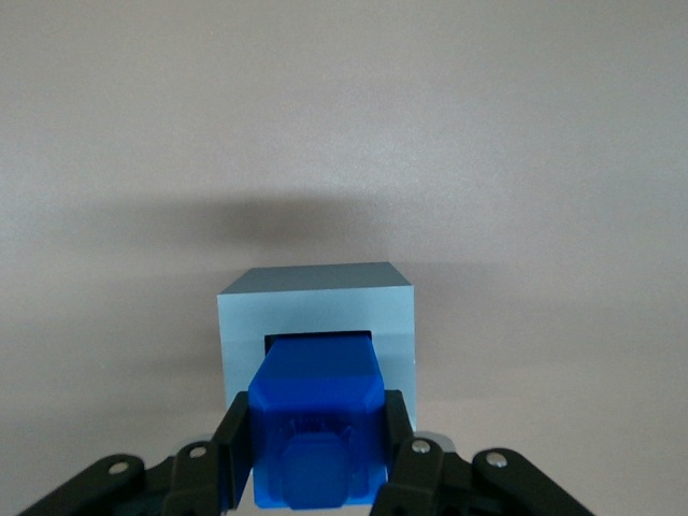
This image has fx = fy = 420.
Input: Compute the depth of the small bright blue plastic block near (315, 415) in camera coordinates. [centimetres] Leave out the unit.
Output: 13.5
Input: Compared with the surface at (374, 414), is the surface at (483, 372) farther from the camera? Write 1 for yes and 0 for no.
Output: 1
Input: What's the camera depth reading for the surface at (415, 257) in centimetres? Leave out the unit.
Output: 27.0
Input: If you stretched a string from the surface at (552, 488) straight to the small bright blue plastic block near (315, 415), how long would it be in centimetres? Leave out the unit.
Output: 7.2
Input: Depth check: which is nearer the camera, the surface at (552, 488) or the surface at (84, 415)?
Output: surface at (552, 488)
